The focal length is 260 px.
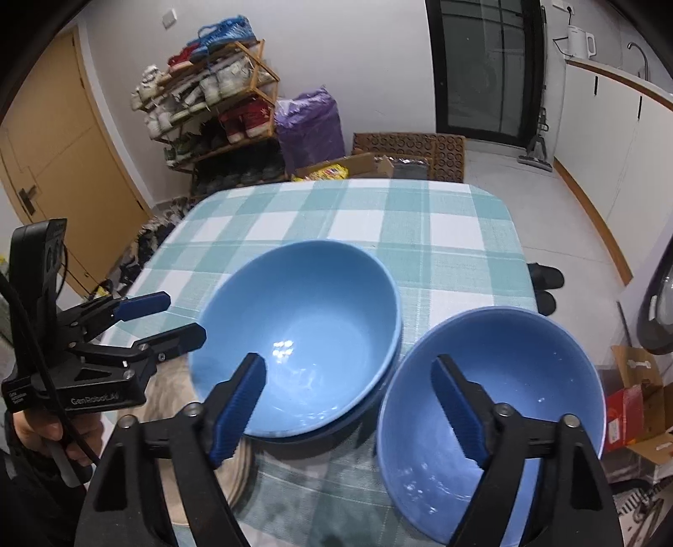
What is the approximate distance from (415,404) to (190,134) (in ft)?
4.65

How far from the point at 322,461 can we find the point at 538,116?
6.444 feet

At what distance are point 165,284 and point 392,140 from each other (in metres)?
1.00

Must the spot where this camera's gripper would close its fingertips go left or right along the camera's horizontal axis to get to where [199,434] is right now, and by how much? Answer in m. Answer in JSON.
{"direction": "left", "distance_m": 0.048}

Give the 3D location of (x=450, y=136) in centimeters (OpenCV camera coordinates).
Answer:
(43.4, -65.9, 89.4)

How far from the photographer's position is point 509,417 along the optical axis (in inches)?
2.62

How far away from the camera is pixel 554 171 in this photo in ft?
4.06

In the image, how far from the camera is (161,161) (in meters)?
1.31

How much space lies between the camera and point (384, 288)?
18.7 cm

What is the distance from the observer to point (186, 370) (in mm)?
249

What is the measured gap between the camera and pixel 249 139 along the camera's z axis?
0.87 meters

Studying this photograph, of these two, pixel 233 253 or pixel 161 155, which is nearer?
pixel 233 253

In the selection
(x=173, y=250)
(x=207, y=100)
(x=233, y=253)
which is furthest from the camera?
(x=207, y=100)

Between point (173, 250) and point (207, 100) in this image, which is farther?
point (207, 100)

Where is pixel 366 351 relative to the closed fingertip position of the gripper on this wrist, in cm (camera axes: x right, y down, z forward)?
(1.5, 1.7, 9.7)

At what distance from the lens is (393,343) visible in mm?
145

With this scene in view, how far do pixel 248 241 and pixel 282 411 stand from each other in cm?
30.1

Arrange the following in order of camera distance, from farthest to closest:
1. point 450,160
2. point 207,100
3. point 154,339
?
point 450,160 → point 207,100 → point 154,339

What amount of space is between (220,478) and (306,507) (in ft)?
0.29

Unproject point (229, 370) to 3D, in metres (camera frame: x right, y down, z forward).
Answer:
(-0.106, 0.070, 0.205)

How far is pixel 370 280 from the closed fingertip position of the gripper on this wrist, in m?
0.09

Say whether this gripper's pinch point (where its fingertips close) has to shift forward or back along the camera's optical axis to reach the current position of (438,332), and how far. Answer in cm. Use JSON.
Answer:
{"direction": "forward", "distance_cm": 4.1}

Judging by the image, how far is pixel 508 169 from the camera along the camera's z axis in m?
1.27

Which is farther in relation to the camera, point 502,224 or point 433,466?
point 502,224

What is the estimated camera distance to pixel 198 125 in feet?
3.17

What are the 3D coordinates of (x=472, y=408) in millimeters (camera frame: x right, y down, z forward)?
(43, 40, 75)

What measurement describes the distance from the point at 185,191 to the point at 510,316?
6.697 feet
